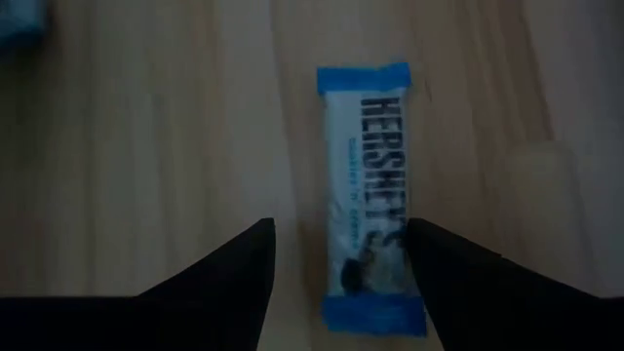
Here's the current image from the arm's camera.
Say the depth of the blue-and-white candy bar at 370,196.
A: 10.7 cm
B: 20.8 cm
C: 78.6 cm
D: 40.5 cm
A: 10.7 cm
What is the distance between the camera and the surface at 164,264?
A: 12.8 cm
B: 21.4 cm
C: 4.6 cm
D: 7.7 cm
A: 12.8 cm
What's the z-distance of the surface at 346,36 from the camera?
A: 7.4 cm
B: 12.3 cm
B: 12.3 cm
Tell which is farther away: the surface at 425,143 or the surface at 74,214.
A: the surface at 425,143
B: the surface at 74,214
B: the surface at 74,214
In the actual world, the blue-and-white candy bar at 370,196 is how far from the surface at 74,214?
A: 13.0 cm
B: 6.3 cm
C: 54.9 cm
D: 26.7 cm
A: 13.0 cm
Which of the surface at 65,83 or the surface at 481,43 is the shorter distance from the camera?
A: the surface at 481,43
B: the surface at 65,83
A: the surface at 481,43
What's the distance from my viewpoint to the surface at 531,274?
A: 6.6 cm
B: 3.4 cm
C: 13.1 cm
A: 6.6 cm
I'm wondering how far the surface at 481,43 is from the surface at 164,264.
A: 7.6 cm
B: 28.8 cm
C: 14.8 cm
C: 14.8 cm
